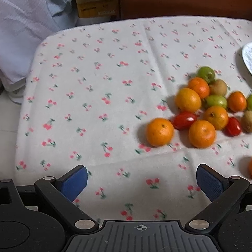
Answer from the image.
1. please estimate depth for point (153, 194)
A. 12.4 cm B. 19.5 cm C. 30.4 cm D. 7.9 cm
B.
2. From where this photo was taken, how far away is point (117, 55)?
A. 32.6 cm B. 18.1 cm
A.
3. Which is the closer of the two, point (37, 14) or point (118, 87)?
A. point (118, 87) B. point (37, 14)
A.
4. Give me the range from the camera to point (52, 72).
A. 31.1 cm B. 59.8 cm
A.
